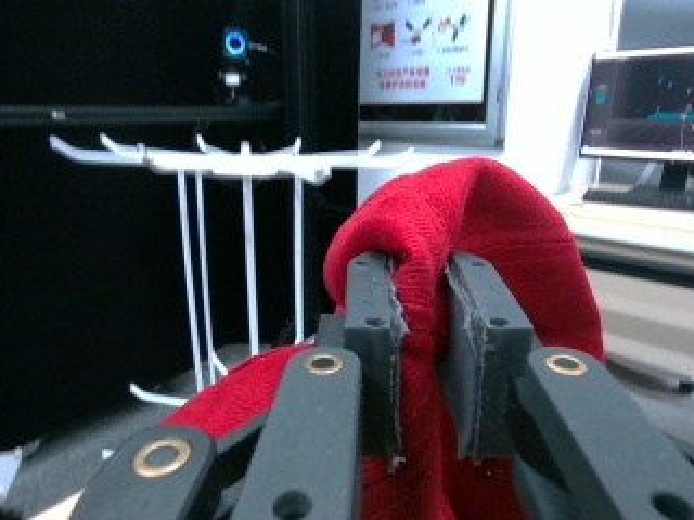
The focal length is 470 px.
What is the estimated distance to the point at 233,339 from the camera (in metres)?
1.797

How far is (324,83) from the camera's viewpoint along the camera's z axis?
153.1 centimetres

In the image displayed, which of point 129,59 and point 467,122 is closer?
point 129,59

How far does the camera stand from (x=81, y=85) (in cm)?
123.0

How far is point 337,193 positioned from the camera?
1.742m

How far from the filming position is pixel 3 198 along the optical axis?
1207mm

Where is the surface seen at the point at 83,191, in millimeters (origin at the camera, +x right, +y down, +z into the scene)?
(-717, -187, 1326)

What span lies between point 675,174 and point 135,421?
2.003 metres

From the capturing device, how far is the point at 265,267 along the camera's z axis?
1751 mm

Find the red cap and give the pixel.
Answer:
[478, 217]

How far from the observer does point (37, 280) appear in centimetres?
131.5

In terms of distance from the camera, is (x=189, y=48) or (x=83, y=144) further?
(x=189, y=48)

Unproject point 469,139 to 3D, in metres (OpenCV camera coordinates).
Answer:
(0.387, -0.378, 1.458)

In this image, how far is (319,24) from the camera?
58.14 inches

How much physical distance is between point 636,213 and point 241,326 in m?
1.385

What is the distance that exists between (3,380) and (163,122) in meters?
0.831

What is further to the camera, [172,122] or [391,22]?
[391,22]

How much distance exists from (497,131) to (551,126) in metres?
0.249
